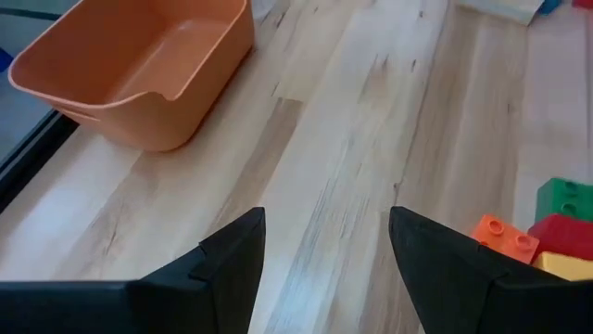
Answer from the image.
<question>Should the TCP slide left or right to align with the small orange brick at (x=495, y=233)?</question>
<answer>Right</answer>
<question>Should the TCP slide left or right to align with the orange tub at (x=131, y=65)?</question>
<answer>Left</answer>
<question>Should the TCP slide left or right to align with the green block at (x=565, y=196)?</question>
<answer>Right</answer>
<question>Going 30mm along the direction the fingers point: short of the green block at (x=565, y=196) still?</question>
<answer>Yep</answer>
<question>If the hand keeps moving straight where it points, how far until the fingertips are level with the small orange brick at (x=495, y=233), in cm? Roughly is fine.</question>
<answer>6cm</answer>
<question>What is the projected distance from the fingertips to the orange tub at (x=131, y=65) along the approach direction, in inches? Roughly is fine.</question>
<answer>10in</answer>
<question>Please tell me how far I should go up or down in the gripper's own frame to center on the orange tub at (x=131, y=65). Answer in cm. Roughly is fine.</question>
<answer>5cm up</answer>
